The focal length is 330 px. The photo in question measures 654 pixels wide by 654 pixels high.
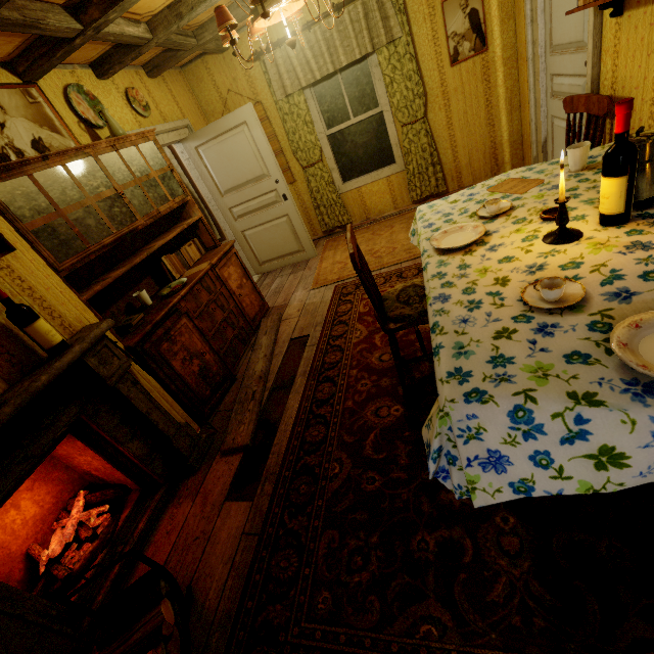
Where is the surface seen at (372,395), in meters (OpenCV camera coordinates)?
(0.33, 0.50, 2.36)

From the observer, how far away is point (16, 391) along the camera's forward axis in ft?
5.26

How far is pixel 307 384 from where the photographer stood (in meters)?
2.74

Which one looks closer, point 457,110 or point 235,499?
point 235,499

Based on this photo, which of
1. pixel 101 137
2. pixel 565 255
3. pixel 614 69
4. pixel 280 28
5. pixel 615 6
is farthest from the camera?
pixel 280 28

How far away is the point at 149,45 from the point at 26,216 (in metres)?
2.22

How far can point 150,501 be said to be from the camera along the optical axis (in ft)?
7.45

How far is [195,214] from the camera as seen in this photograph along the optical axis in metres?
3.59

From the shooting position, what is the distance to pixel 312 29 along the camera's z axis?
395 centimetres

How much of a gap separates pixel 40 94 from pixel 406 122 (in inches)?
154

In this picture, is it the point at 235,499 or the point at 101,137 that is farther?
the point at 101,137

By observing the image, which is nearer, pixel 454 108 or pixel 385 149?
pixel 454 108

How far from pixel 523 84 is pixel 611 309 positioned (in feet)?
13.9

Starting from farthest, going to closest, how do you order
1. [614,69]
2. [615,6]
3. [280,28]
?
1. [280,28]
2. [614,69]
3. [615,6]

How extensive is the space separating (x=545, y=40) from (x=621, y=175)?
3103 millimetres

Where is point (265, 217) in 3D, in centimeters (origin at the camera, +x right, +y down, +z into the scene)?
(-90, -160, 476)

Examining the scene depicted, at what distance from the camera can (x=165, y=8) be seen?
284cm

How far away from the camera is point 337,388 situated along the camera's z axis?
256 cm

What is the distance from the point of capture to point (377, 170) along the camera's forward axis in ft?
16.3

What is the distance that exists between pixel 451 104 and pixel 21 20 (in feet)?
14.1

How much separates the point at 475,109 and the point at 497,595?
5.07 meters

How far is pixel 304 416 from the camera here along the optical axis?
96.8 inches

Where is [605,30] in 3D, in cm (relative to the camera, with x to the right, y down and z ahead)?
(188, -200, 221)
